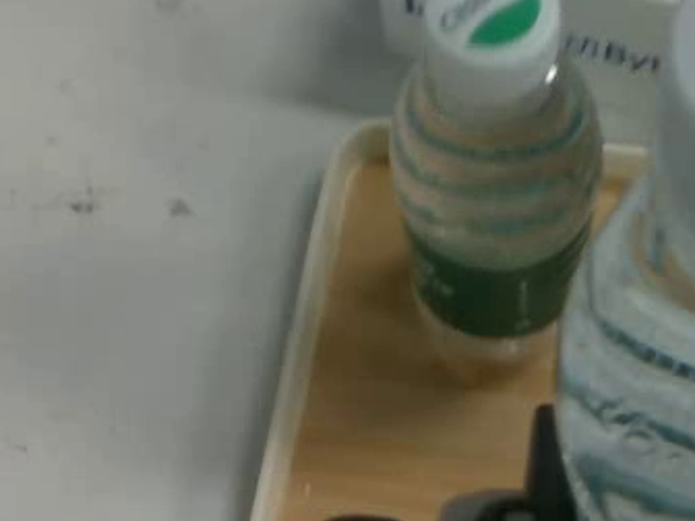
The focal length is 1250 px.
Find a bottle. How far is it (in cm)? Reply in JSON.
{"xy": [493, 129], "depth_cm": 30.5}
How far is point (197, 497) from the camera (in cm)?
44.2
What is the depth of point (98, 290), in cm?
47.0
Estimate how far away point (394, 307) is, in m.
0.467
